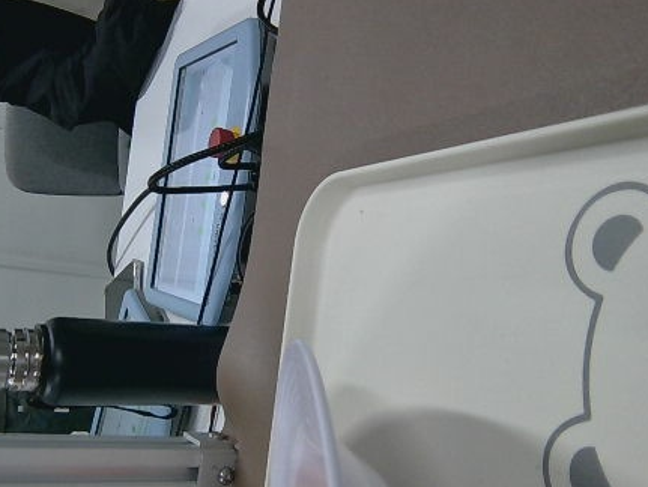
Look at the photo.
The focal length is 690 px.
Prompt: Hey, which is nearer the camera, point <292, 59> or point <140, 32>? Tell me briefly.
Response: Point <292, 59>, I think.

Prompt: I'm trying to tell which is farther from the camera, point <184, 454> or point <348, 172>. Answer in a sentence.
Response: Point <184, 454> sits farther back.

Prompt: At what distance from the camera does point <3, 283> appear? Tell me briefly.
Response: Close to 215.4 cm.

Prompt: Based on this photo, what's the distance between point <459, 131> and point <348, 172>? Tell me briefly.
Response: Estimated: 5.9 cm.

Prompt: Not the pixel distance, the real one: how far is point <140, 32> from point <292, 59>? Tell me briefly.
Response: About 66.8 cm apart.

